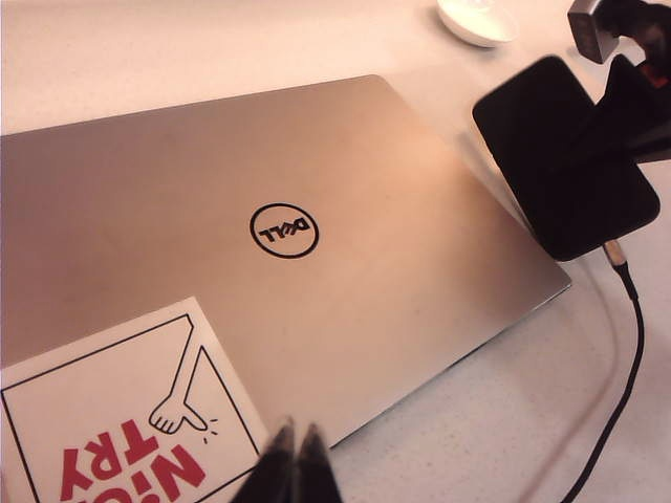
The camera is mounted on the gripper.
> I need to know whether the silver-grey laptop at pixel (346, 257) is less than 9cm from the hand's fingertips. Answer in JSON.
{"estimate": false}
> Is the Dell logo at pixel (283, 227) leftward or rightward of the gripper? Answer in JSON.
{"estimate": "left"}
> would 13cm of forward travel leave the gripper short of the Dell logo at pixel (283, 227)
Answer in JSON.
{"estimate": true}
